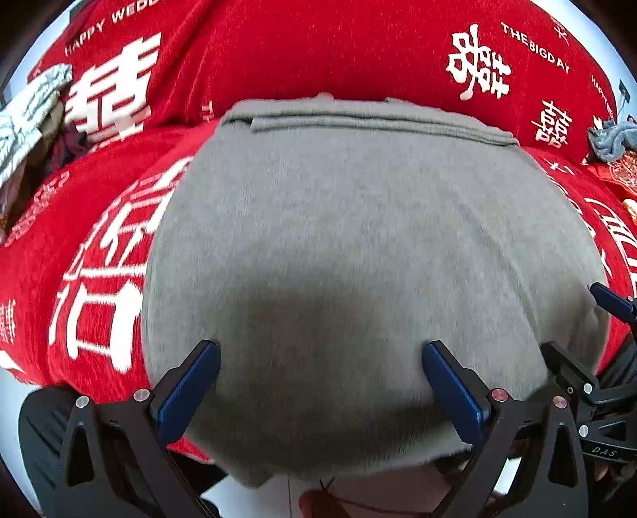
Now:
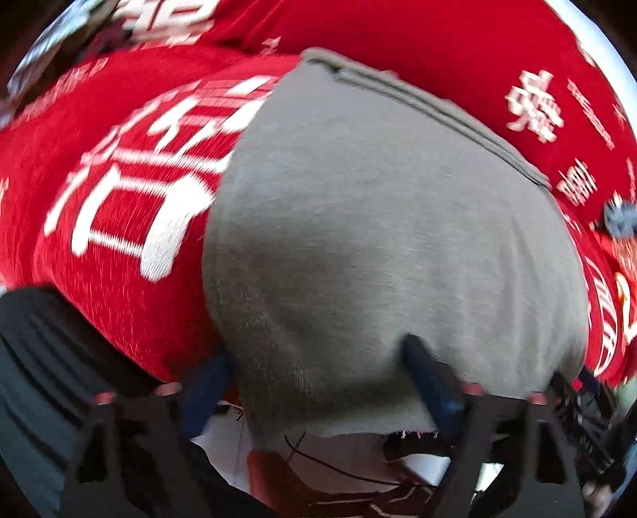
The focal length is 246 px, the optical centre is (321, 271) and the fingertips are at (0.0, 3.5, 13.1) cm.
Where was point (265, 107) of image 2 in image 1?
[173, 199]
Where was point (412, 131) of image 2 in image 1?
[336, 152]
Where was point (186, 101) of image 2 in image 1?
[126, 206]
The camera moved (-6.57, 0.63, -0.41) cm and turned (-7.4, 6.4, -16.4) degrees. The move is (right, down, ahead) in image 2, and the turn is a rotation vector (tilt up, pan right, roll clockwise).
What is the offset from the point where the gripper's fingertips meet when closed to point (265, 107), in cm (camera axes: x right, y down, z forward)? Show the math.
Same point in image 1: (173, 199)
Lens distortion: too large to triangulate
Estimated depth ≈ 14.4 cm
Right of the camera ≈ -4.0 cm
Down from the camera ≈ -11.7 cm
From the fingertips = (right, down, depth) − fingertips = (-4.0, -11.7, 14.4) − (0.0, 3.5, 13.1) = (-4.0, -15.2, 1.3) cm
Between the fingers? no
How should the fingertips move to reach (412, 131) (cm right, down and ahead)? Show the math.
Same point in image 1: (336, 152)
Lens distortion: too large to triangulate
Estimated depth ≈ 17.6 cm
Right of the camera ≈ 7.9 cm
Down from the camera ≈ -12.1 cm
From the fingertips = (right, down, depth) − fingertips = (7.9, -12.1, 17.6) − (0.0, 3.5, 13.1) = (7.9, -15.6, 4.5) cm
Between the fingers? no
